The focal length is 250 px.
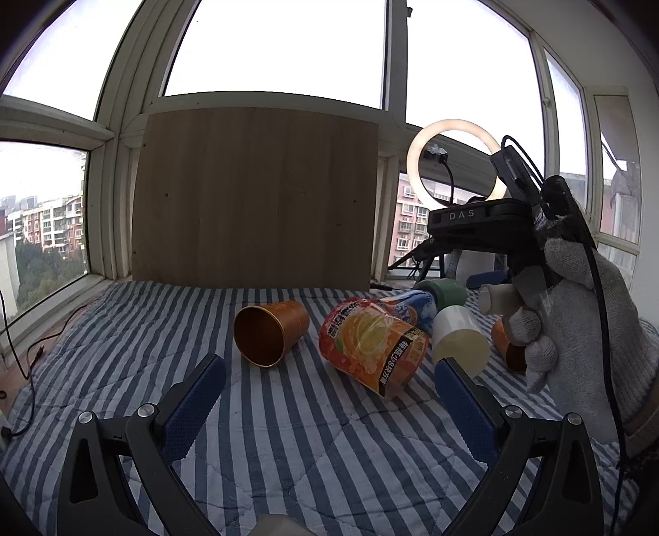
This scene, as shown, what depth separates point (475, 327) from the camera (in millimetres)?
258

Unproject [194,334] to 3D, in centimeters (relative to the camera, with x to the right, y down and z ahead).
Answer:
(-18.7, 7.3, 30.9)

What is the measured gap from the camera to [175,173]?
1.391 feet

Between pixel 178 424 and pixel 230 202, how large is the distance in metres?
0.48

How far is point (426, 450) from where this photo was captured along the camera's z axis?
6.78 inches

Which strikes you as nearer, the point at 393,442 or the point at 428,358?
the point at 393,442

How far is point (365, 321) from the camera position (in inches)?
9.90

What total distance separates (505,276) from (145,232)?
2.032ft

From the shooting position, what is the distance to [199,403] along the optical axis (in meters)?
0.08

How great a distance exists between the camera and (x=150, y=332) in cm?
28.6

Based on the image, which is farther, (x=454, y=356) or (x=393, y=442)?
(x=454, y=356)

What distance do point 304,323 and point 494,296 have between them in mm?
224

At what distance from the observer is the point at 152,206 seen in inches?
16.68

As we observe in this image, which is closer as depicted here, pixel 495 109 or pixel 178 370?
pixel 178 370

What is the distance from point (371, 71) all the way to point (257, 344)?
0.70 metres

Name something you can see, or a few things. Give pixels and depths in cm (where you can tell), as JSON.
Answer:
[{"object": "striped blanket", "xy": [288, 433], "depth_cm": 18.6}, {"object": "orange-print cup", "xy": [372, 344], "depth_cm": 23.3}, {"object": "orange-gold cup", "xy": [269, 332], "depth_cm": 31.6}, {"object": "cable", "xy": [28, 351]}]

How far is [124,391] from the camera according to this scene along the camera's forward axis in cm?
17.6

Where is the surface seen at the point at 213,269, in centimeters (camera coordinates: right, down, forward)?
(-23.9, -2.3, 48.3)
